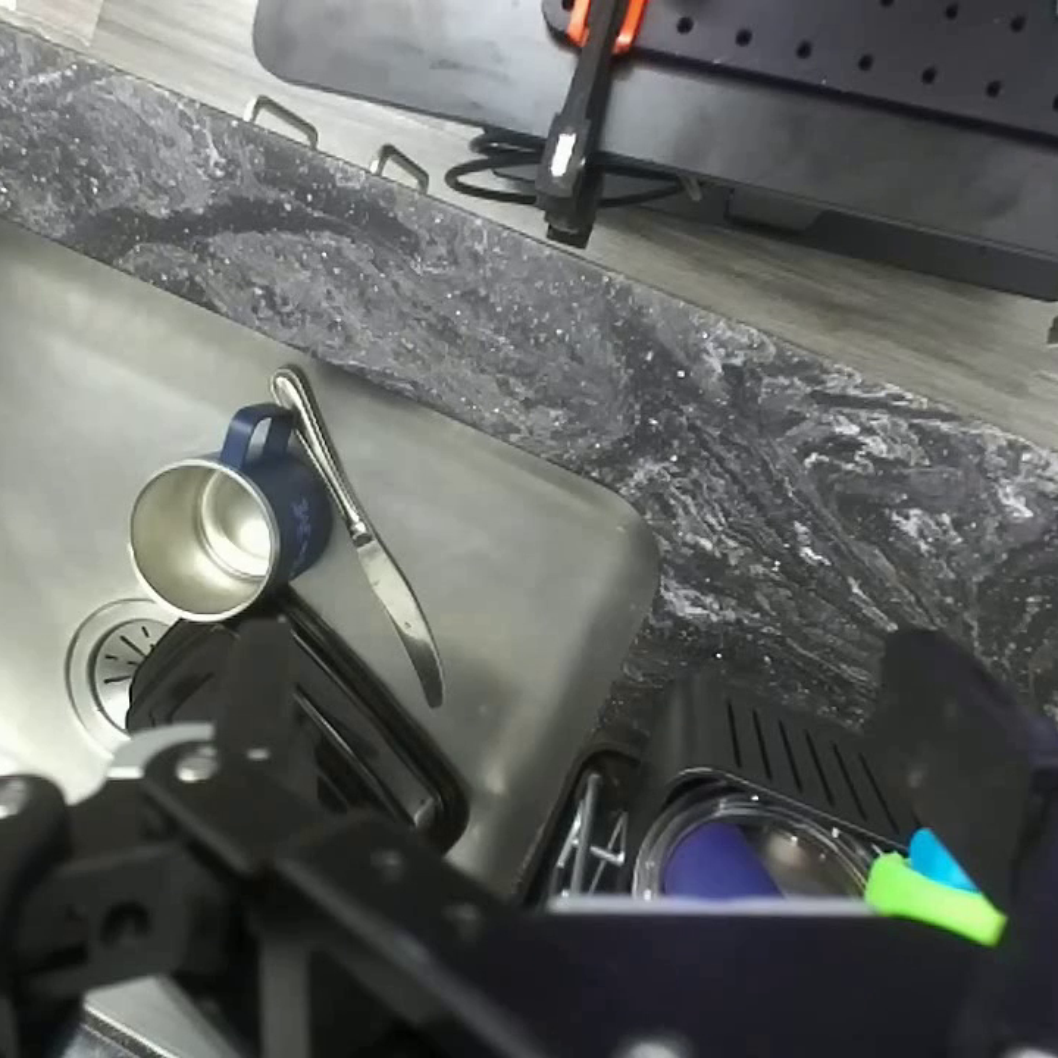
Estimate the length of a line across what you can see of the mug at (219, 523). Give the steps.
Physical span ≈ 11.8 cm
Edges: (139, 576), (309, 466)
Span in pixels = sqrt((309 - 139)^2 + (576 - 466)^2) = 202 px
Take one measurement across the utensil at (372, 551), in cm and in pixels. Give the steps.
Physical span ≈ 22.0 cm
Edges: (280, 367), (442, 690)
Span in pixels = sqrt((442 - 280)^2 + (690 - 367)^2) = 361 px
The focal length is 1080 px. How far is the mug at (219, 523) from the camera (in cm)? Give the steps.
Distance = focal length * physical span / span in pixels = 1080 * 11.8 / 202 = 63.1 cm
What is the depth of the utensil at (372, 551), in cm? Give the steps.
Distance = focal length * physical span / span in pixels = 1080 * 22.0 / 361 = 65.8 cm
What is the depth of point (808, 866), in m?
0.343
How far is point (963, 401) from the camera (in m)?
1.304
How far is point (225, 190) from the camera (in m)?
0.509
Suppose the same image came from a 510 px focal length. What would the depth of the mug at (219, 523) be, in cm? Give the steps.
Distance = focal length * physical span / span in pixels = 510 * 11.8 / 202 = 29.8 cm
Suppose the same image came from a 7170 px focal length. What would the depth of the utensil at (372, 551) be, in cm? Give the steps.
Distance = focal length * physical span / span in pixels = 7170 * 22.0 / 361 = 437.0 cm
